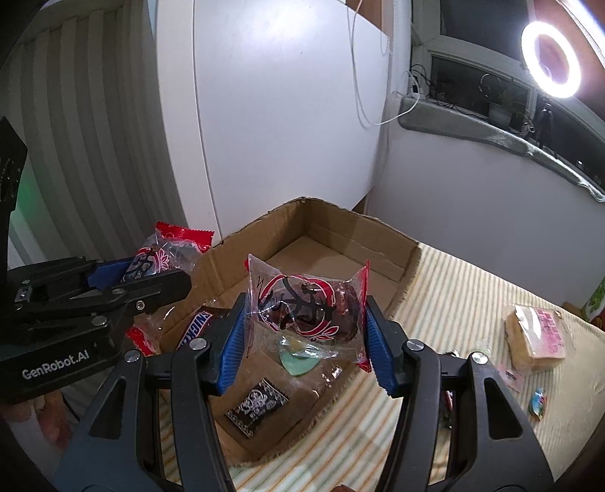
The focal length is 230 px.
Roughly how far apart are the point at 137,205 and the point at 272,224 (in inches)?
7.86

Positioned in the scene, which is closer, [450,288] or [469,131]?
[450,288]

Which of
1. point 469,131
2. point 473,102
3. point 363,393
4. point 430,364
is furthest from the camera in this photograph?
point 473,102

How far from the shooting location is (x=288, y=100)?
0.273m

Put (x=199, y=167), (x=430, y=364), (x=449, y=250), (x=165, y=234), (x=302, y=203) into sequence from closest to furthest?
1. (x=430, y=364)
2. (x=165, y=234)
3. (x=199, y=167)
4. (x=302, y=203)
5. (x=449, y=250)

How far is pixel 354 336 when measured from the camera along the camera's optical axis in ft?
0.314

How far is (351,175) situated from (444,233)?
418 millimetres

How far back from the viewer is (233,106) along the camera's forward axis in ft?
0.679

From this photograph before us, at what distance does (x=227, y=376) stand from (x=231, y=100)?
9.25 inches

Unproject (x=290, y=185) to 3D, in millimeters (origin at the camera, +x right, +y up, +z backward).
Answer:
(-20, 84, -361)

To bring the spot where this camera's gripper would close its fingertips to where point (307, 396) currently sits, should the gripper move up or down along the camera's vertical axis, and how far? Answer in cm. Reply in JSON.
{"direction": "down", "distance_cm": 9.3}

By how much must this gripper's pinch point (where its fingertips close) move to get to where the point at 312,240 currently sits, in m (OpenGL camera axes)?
(0.012, 0.035, -0.194)

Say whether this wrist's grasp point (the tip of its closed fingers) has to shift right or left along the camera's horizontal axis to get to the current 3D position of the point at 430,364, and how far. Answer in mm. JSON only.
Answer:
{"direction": "right", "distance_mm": 41}

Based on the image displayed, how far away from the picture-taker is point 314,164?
400 millimetres

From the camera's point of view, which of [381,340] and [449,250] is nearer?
[381,340]

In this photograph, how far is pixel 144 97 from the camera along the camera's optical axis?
0.146m

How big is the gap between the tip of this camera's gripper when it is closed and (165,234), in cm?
10.2

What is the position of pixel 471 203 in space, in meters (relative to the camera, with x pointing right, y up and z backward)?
(0.534, 0.112, -0.595)

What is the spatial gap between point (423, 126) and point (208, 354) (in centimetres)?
73.8

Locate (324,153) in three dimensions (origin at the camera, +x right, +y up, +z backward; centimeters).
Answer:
(4.0, 15.8, -41.4)

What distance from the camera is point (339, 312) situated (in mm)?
101

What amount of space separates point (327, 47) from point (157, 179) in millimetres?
322

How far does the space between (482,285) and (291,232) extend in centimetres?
28.5

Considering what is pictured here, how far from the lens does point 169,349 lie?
0.601 feet

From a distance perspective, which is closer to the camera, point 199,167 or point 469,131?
point 199,167

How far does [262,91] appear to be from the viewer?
0.230m

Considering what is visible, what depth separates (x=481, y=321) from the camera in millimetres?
211
